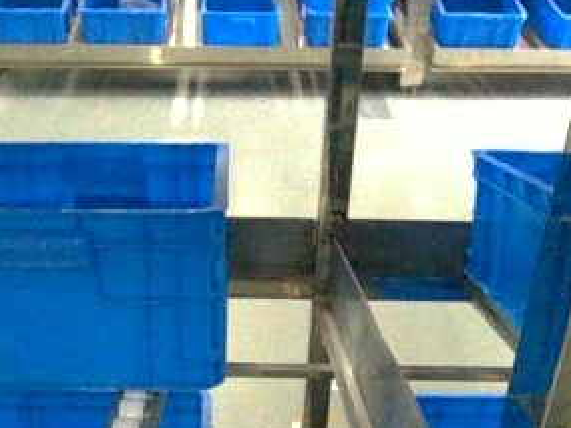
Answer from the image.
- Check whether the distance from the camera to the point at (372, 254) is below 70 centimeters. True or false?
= false
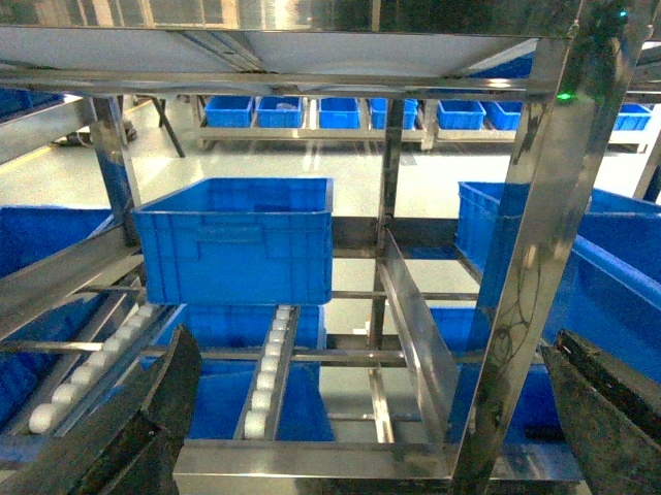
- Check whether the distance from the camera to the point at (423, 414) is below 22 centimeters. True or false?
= false
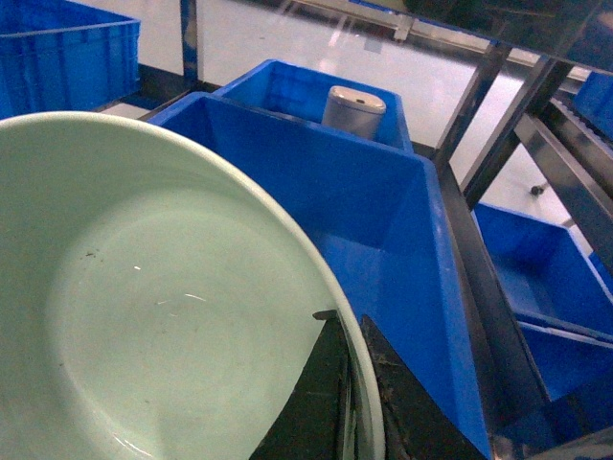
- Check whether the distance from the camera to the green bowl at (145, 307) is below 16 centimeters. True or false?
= true
